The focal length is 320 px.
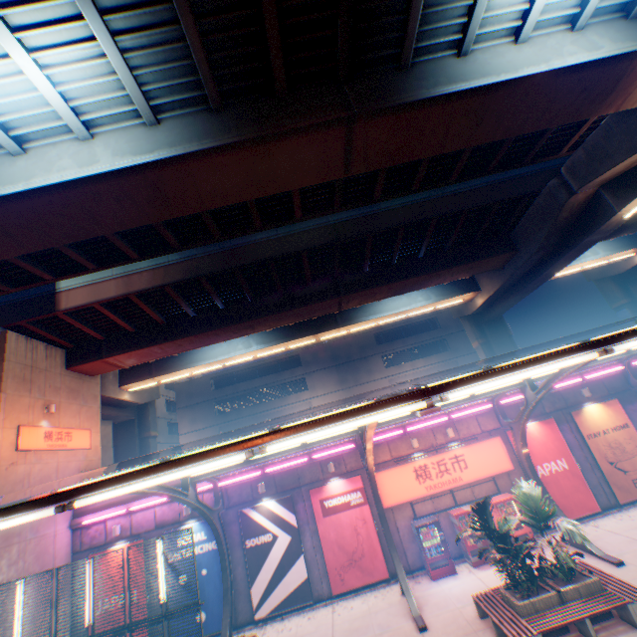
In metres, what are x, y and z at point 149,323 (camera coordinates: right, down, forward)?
(-9.87, 0.32, 18.62)

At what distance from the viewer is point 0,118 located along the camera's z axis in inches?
303

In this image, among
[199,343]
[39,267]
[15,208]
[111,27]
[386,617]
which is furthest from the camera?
[199,343]

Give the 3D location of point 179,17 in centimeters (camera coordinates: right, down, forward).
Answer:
(-291, -630, 667)

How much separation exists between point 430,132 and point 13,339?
64.8ft

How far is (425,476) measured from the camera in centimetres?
1556

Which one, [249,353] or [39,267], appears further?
[249,353]

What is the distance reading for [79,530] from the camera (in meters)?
15.5

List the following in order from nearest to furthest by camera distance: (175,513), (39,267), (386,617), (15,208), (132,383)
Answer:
(15,208), (386,617), (39,267), (175,513), (132,383)

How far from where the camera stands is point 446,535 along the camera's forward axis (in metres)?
14.9

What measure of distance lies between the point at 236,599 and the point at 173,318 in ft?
46.6

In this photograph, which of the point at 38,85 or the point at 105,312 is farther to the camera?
the point at 105,312

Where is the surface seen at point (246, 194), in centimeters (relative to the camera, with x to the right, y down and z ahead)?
(-223, -383, 985)

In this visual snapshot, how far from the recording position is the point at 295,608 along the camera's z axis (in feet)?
46.3

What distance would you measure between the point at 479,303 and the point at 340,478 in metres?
17.4

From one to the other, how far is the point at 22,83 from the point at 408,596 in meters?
19.3

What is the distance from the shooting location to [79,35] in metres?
6.79

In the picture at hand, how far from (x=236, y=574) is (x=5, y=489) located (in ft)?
33.9

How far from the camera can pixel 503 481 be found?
615 inches

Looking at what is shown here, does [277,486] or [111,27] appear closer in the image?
[111,27]

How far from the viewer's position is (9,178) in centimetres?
803

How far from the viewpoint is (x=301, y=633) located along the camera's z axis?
1234 cm

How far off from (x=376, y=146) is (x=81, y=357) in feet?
62.1
